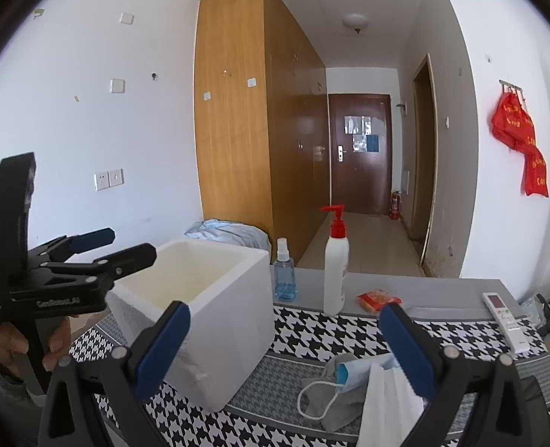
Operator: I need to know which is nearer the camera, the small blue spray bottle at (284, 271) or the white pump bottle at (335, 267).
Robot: The white pump bottle
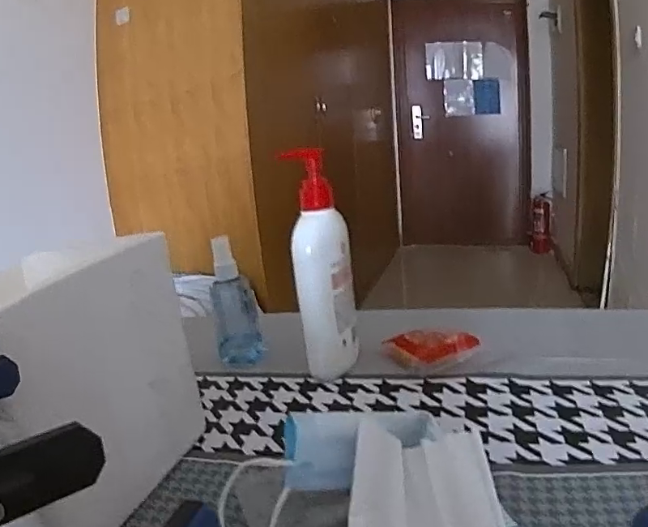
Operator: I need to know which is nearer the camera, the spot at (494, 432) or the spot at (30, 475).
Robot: The spot at (30, 475)
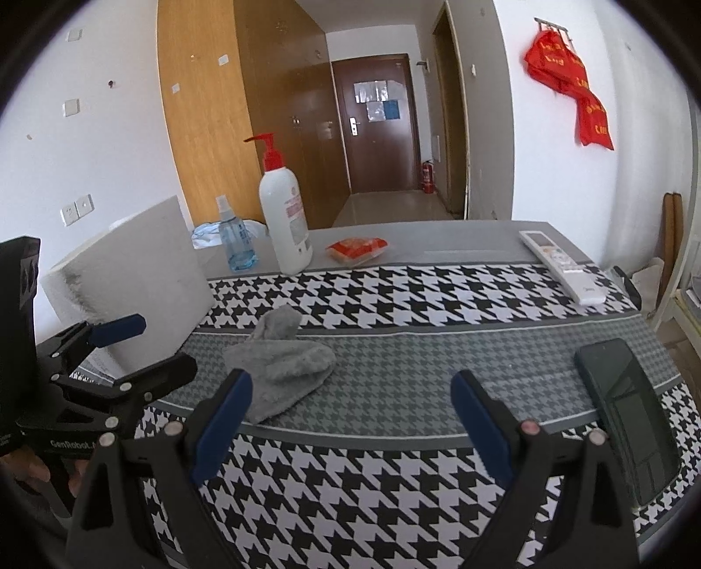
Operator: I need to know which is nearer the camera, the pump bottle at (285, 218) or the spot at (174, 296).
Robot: The spot at (174, 296)
